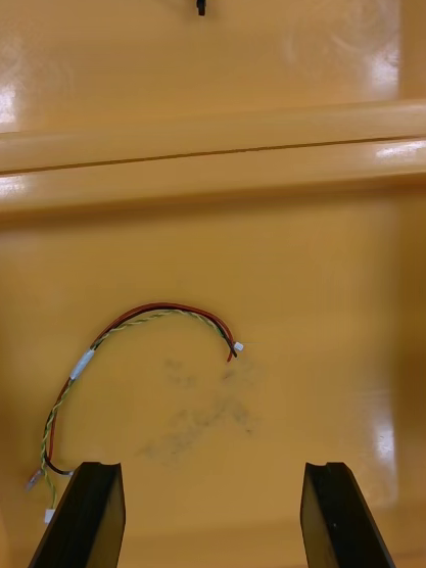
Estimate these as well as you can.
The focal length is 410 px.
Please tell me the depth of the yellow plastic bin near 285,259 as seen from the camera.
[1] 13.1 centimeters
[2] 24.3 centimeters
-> [2]
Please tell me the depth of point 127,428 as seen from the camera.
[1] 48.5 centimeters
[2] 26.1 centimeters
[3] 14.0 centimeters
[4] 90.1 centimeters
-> [2]
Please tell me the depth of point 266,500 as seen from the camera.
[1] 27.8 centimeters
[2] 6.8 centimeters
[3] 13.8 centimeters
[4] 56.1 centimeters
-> [1]
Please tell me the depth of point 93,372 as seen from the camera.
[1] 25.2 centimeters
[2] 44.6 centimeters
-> [1]
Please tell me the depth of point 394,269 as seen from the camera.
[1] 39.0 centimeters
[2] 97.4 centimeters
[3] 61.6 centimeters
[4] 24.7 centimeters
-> [4]
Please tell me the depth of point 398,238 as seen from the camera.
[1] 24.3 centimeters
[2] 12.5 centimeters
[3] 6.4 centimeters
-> [1]
